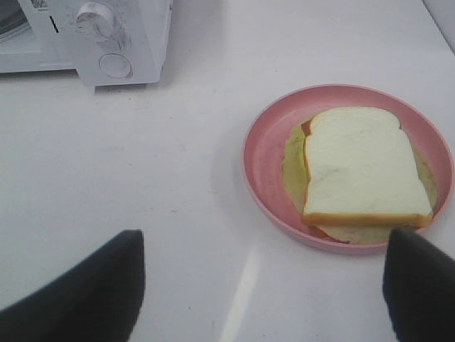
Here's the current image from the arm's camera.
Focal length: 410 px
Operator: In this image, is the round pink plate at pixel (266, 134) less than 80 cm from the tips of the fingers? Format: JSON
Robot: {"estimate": true}
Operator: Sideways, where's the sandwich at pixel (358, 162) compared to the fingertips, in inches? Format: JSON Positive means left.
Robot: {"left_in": -3.6}
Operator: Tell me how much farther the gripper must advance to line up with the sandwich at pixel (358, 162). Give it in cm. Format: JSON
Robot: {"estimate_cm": 25.1}
